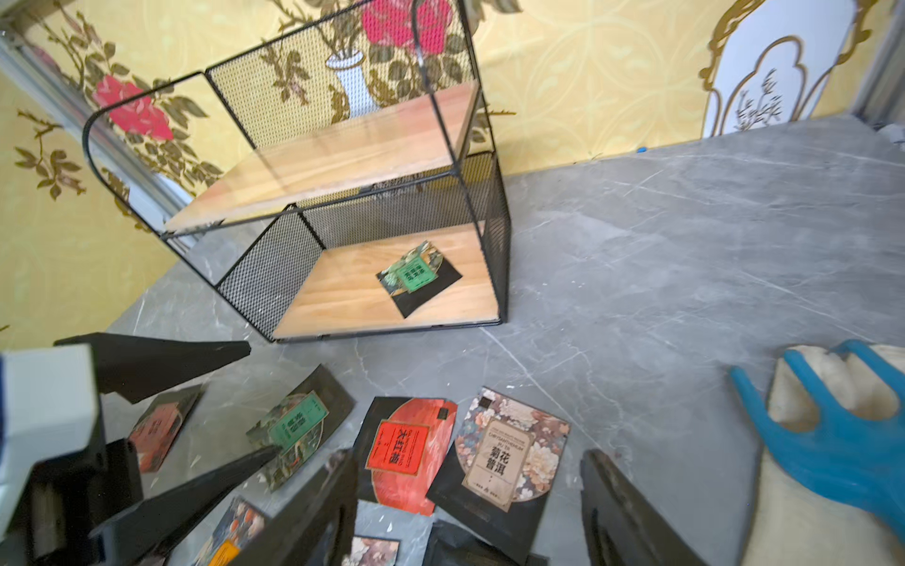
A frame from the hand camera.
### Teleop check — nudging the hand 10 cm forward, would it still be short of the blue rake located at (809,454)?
No

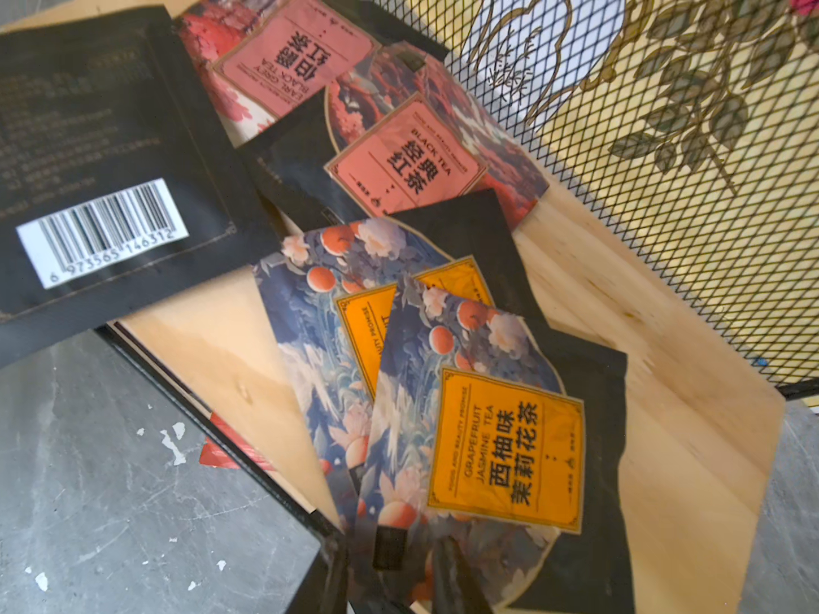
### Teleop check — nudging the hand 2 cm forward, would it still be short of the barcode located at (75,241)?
Yes

